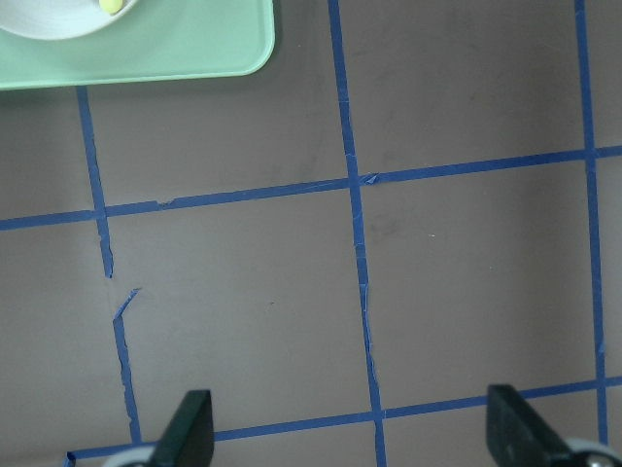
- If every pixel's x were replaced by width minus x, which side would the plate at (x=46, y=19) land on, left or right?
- right
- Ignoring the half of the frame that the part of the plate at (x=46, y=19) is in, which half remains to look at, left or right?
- right
